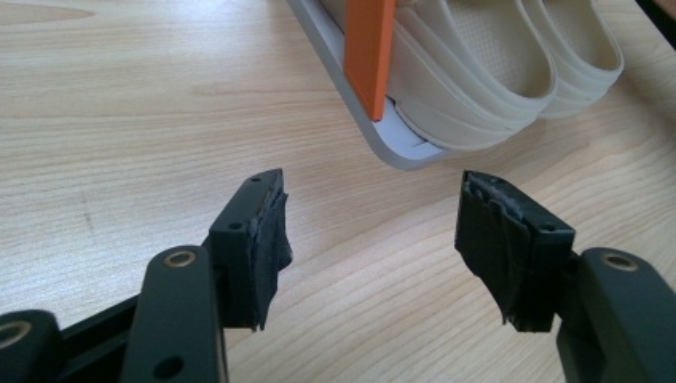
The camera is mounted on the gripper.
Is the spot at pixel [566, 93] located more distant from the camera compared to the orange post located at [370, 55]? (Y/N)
Y
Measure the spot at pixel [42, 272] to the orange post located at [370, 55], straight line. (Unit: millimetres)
172 mm
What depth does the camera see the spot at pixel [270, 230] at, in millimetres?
88 mm
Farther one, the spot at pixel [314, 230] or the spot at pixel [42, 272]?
the spot at pixel [314, 230]
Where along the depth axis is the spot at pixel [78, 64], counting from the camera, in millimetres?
162 mm
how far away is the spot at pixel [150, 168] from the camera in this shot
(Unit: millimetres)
155 mm
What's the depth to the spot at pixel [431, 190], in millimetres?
212 mm
